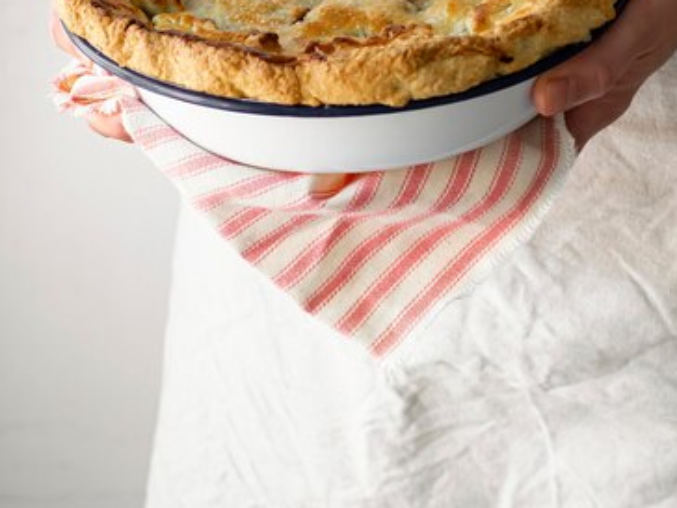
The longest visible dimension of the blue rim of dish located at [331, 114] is 228 mm.
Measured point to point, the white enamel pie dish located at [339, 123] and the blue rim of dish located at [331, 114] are 8 mm apart.
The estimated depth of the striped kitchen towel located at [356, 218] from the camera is 968 mm.
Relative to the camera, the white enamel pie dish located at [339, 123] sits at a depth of 870 mm.
